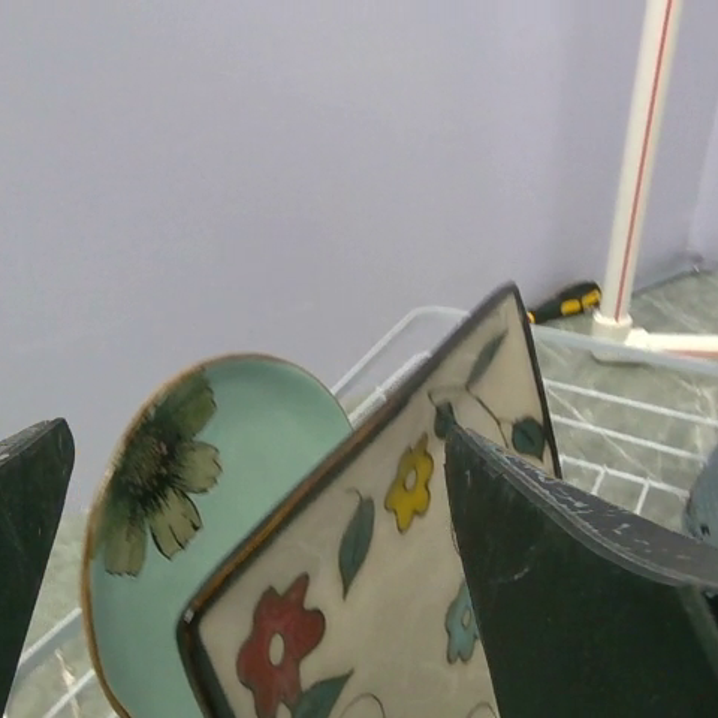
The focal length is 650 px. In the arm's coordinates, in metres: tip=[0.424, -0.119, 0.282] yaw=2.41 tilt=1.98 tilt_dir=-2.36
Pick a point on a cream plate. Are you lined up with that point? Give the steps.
Cream plate: at (352, 597)
Where the gripper would land if lowered straight down: (290, 639)
Error right in the image ≈ 0.019 m
Error up in the image ≈ 0.029 m
Image right, in the arm's axes = (cos(yaw), sin(yaw)) = (cos(2.41), sin(2.41)) = (-0.744, 0.668)
Image up, in the arm's axes = (-sin(yaw), cos(yaw)) = (-0.668, -0.744)
Move = error right × image right + error up × image up = 0.019 × (-0.744, 0.668) + 0.029 × (-0.668, -0.744) = (-0.034, -0.009) m
New position = tip + move = (0.424, -0.119) + (-0.034, -0.009) = (0.390, -0.128) m
Distance to move = √((-0.034)² + (-0.009)²) = 0.035 m
Lined up (within 0.02 m)? 0.035 ≥ 0.02, so no
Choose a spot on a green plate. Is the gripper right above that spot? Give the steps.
Green plate: at (247, 448)
Where the gripper would land if lowered straight down: (290, 639)
Error right in the image ≈ -0.029 m
Error up in the image ≈ 0.164 m
Image right, in the arm's axes = (cos(yaw), sin(yaw)) = (cos(2.41), sin(2.41)) = (-0.744, 0.668)
Image up, in the arm's axes = (-sin(yaw), cos(yaw)) = (-0.668, -0.744)
Move = error right × image right + error up × image up = -0.029 × (-0.744, 0.668) + 0.164 × (-0.668, -0.744) = (-0.088, -0.141) m
New position = tip + move = (0.424, -0.119) + (-0.088, -0.141) = (0.336, -0.260) m
Distance to move = √((-0.088)² + (-0.141)²) = 0.166 m
Lined up (within 0.02 m)? 0.166 ≥ 0.02, so no
